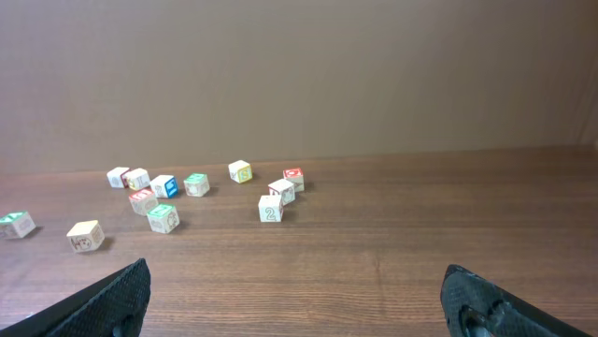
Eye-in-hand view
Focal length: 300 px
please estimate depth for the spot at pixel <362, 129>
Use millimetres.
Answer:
600 mm.
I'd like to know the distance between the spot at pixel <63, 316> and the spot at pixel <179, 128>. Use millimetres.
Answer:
597 mm.
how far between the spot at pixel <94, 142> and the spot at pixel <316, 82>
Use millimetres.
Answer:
483 mm.
